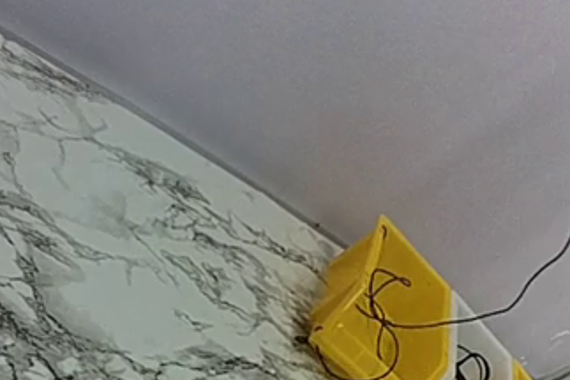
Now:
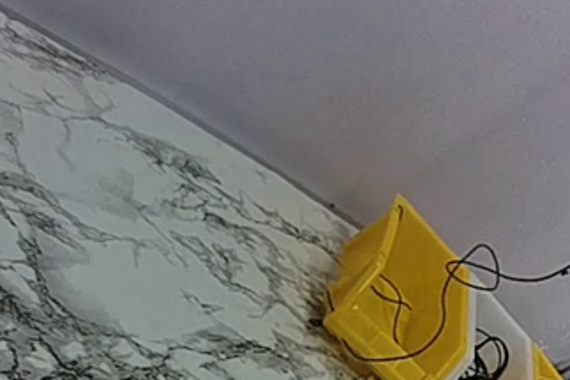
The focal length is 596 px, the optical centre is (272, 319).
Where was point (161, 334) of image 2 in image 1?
[153, 351]
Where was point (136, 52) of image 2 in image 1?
[129, 73]
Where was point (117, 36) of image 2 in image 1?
[110, 57]
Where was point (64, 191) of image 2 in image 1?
[59, 211]
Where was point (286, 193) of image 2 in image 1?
[273, 213]
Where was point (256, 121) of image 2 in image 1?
[244, 142]
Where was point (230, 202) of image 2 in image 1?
[219, 222]
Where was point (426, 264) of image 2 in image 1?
[408, 282]
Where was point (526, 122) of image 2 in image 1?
[507, 144]
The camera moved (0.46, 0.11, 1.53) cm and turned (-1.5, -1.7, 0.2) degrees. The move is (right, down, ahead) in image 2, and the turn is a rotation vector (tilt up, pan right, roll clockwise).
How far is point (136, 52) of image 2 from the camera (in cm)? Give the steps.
Same point in image 1: (129, 73)
Lens distortion: too large to triangulate
Depth by eye ≈ 53.6 cm
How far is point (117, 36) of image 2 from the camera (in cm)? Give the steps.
Same point in image 1: (110, 57)
Lens distortion: too large to triangulate
Depth by eye ≈ 52.1 cm
